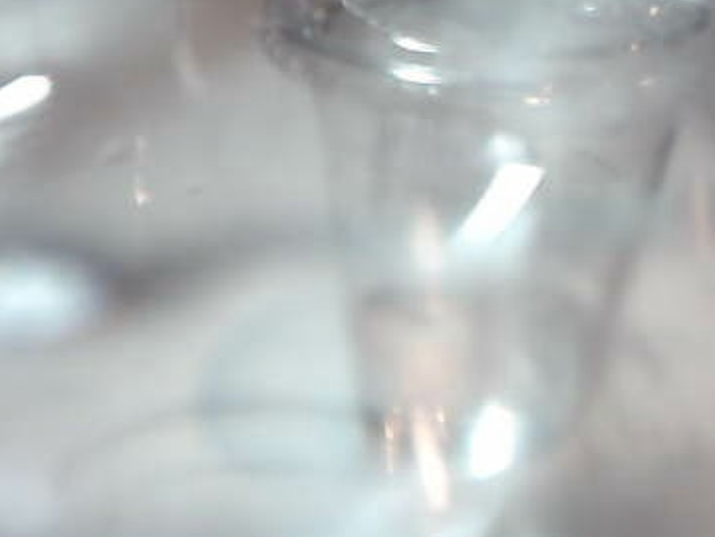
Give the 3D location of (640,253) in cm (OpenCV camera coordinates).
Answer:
(10.2, -0.6, 31.9)

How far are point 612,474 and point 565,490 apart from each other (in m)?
0.014

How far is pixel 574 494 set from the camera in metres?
0.217

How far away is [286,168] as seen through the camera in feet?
1.236

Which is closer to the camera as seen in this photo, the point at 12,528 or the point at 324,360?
the point at 12,528

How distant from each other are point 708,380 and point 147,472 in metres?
0.158

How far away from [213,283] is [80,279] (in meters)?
0.043

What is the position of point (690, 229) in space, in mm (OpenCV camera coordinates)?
(126, -15, 335)

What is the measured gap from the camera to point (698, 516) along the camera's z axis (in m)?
0.211

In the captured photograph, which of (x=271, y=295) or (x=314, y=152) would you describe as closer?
(x=271, y=295)

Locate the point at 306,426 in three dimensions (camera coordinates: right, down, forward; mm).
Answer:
(-13, 42, 239)

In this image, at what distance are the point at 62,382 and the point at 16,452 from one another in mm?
28

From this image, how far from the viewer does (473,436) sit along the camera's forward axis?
0.236m

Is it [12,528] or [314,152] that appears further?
[314,152]

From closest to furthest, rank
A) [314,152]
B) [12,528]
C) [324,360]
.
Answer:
[12,528] → [324,360] → [314,152]

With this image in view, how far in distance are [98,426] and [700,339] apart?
0.585 feet

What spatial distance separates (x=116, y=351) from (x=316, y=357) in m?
0.058

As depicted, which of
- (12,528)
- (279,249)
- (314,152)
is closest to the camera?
(12,528)

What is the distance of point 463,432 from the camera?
9.34 inches

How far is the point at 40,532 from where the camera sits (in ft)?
0.683

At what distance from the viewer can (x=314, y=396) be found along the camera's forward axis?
0.250 metres

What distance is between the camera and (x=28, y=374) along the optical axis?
0.258 m

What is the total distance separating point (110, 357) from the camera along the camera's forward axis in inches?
10.43
